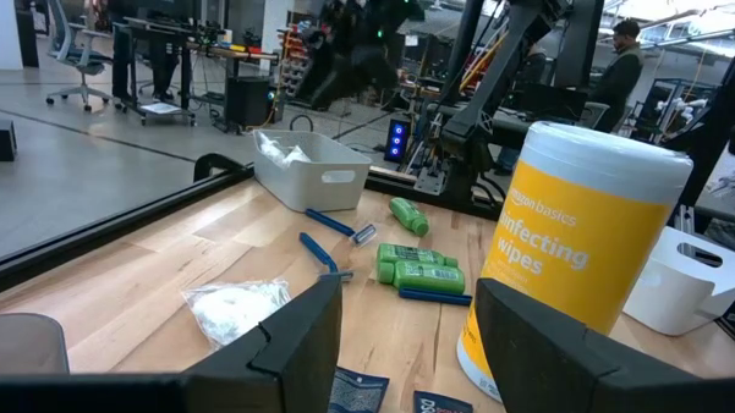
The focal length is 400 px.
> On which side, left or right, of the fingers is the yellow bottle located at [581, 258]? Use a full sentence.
Relative to the gripper, the yellow bottle located at [581, 258] is on the right.
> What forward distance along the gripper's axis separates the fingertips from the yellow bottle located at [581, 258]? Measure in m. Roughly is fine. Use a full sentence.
The approach-axis offset between the TCP and the yellow bottle located at [581, 258] is 0.11 m.
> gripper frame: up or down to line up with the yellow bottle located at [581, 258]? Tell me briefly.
Shift down.
